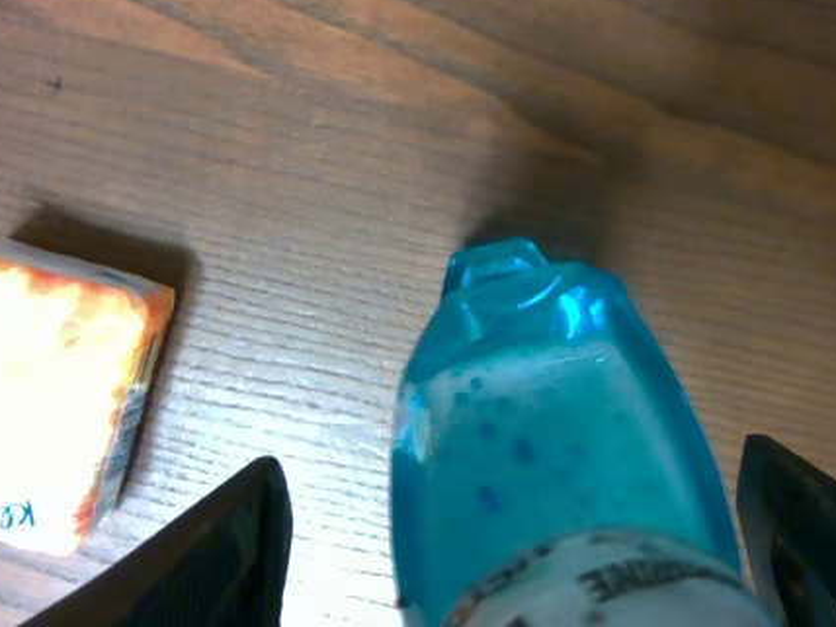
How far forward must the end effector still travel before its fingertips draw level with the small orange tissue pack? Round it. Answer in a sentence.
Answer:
I'd say 0.05 meters.
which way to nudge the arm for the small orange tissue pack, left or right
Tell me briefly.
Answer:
Hmm, left.
